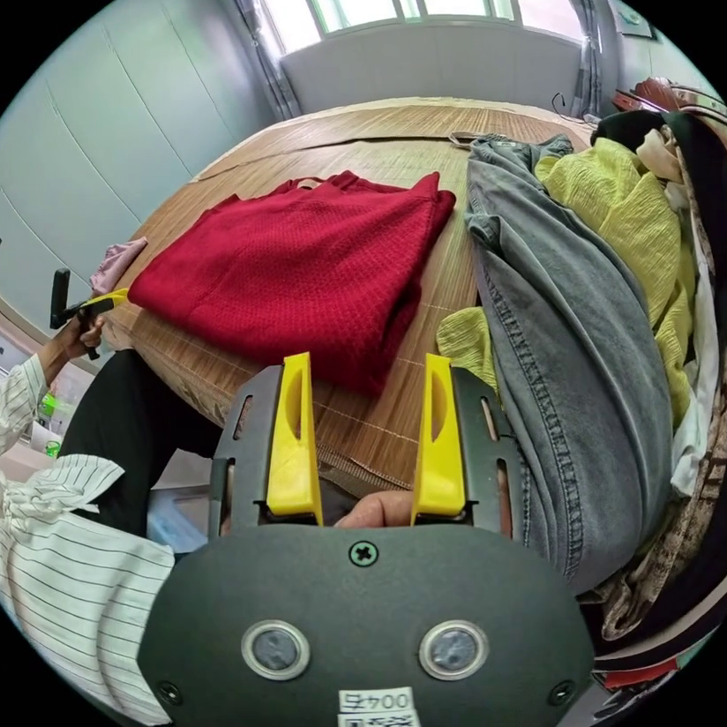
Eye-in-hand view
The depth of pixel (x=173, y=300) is 33 cm.
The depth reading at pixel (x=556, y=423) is 15 cm.
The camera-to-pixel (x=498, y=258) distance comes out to 20 cm.
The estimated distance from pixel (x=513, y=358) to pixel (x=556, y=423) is 6 cm.
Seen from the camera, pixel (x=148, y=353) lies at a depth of 36 cm.
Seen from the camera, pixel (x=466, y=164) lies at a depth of 41 cm.
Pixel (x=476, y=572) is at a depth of 4 cm.
